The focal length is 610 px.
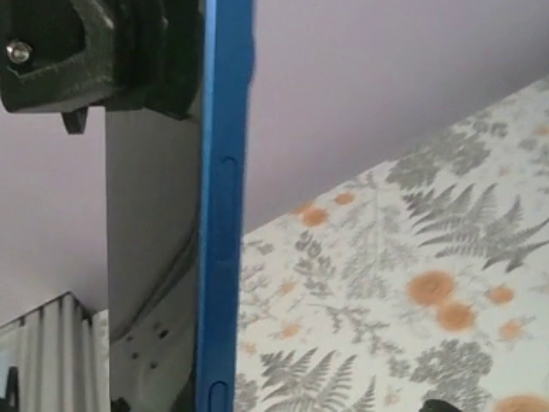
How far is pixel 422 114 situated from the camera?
2.576ft

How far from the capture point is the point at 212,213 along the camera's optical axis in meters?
0.098

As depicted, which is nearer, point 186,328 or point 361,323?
point 186,328

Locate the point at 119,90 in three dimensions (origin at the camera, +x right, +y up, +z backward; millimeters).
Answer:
(-34, 25, -129)

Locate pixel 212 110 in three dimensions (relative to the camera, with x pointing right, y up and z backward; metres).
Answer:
(-0.010, 0.015, -0.094)

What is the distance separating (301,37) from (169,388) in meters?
0.617

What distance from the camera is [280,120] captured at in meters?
0.733

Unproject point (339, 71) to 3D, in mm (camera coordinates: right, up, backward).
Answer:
(71, 153, -728)

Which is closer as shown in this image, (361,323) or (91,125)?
(361,323)

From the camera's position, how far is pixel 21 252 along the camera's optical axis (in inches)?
28.38

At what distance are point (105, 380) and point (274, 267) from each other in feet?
0.713

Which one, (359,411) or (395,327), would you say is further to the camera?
(395,327)

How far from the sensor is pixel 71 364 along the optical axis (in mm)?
658

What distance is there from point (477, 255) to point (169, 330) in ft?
1.640

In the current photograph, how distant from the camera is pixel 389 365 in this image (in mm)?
518

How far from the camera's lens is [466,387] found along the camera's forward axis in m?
0.480

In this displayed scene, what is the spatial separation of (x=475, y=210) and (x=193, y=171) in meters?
0.558

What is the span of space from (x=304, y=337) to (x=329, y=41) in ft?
1.095

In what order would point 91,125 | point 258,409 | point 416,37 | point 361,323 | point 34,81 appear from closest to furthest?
point 34,81 < point 258,409 < point 361,323 < point 91,125 < point 416,37

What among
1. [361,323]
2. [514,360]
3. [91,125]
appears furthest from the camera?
[91,125]

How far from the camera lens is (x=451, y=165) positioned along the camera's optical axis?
68.6cm

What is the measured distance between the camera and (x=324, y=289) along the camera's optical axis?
61.2 cm

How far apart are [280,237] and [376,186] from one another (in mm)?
120
